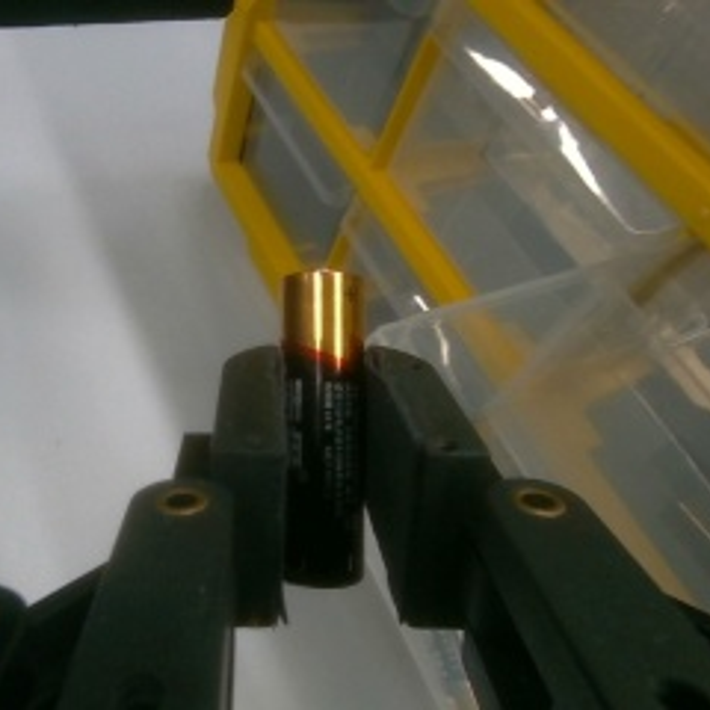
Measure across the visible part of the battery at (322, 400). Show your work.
Real size: about 4.9 cm
Opposite edges: (322, 270), (322, 587)
Size in the image = 587 - 270 = 317 px
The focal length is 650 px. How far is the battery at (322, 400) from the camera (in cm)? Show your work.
Depth = focal length * real size / size in the image = 650 * 4.9 / 317 = 10.0 cm
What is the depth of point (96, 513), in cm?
29.7
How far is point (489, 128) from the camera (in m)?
0.233
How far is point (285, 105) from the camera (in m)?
0.335
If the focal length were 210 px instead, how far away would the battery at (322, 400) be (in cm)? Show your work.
Depth = focal length * real size / size in the image = 210 * 4.9 / 317 = 3.2 cm
